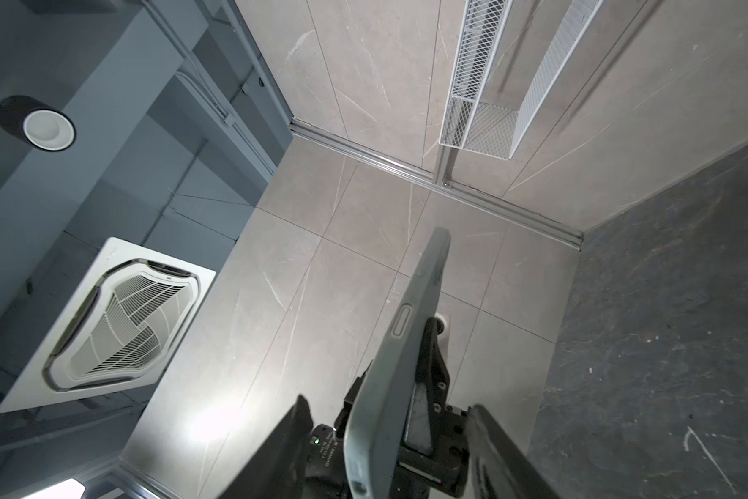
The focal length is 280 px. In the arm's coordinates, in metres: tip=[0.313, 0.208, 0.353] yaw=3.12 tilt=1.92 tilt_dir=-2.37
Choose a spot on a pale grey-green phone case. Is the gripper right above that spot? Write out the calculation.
Pale grey-green phone case: pixel (395, 351)
Going straight down, the gripper lands: right of the image
Error right in the image: about 0.021 m (measured parallel to the ground, though from here the point appears left of the landing spot)
Error up in the image: about 0.019 m
Image right, in the arm's axes = (cos(yaw), sin(yaw)) = (cos(3.12), sin(3.12)) = (-1.000, 0.022)
Image up, in the arm's axes = (-sin(yaw), cos(yaw)) = (-0.022, -1.000)
Move = error right * image right + error up * image up = 0.021 * (-1.000, 0.022) + 0.019 * (-0.022, -1.000) = (-0.021, -0.019) m
Goal = tip + move = (0.313, 0.208) + (-0.021, -0.019) = (0.292, 0.189) m
Length of the move = sqrt((-0.021)^2 + (-0.019)^2) = 0.028 m
Lined up (within 0.02 m)? 0.028 >= 0.02, so no
